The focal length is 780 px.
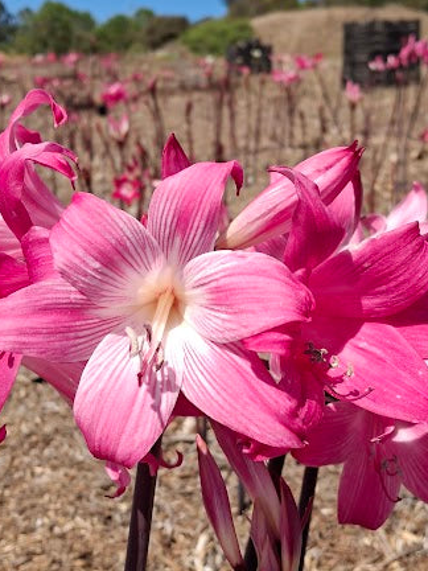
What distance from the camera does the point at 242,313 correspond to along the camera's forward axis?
705mm

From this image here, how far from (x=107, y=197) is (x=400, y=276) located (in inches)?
210

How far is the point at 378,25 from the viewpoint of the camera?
10.9 m

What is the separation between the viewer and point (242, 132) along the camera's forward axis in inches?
342

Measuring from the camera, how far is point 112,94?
5.91m

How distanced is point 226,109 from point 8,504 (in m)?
8.54

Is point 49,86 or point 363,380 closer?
point 363,380

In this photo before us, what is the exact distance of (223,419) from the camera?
69cm

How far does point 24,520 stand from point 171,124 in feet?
24.6

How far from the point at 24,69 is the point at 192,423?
14470 mm

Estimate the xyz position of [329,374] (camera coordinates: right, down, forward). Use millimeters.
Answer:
(107, 82, 719)

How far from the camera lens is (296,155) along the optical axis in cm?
728

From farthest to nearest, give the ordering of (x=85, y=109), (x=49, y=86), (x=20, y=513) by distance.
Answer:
1. (x=85, y=109)
2. (x=49, y=86)
3. (x=20, y=513)

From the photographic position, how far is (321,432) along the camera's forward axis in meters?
0.84

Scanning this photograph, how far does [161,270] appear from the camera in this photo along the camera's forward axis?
78 centimetres

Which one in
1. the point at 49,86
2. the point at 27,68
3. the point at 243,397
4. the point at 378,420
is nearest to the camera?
the point at 243,397

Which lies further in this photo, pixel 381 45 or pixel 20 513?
pixel 381 45

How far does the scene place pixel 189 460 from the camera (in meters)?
3.08

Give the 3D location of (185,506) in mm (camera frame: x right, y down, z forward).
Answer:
(-97, 761, 2694)

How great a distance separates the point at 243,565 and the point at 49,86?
8.03 metres

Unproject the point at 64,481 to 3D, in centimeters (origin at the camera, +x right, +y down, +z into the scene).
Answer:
(-54, 70, 281)

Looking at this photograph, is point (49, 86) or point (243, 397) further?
point (49, 86)

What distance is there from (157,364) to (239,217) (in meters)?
0.17
